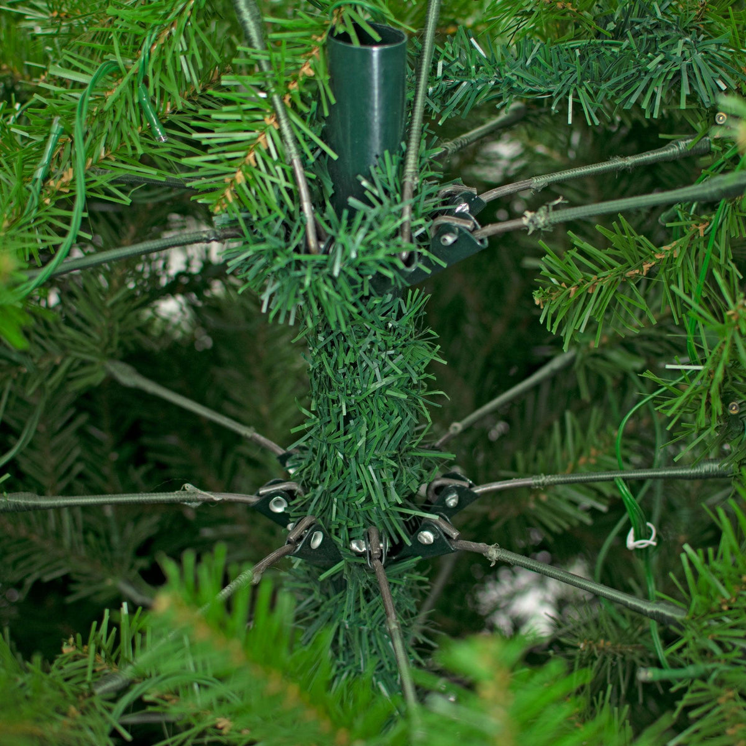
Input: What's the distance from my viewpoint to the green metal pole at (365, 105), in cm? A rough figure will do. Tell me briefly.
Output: I'd estimate 38 centimeters.
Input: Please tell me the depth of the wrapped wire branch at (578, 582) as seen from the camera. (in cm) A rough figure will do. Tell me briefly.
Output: Close to 40 centimeters.
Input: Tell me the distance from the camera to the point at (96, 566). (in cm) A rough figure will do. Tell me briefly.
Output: It's 58 centimeters away.
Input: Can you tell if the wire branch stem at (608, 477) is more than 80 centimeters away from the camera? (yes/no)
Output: No.
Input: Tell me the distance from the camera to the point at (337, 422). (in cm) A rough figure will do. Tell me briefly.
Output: About 42 centimeters.
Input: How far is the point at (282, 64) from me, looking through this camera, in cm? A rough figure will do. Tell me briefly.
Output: I'd estimate 36 centimeters.
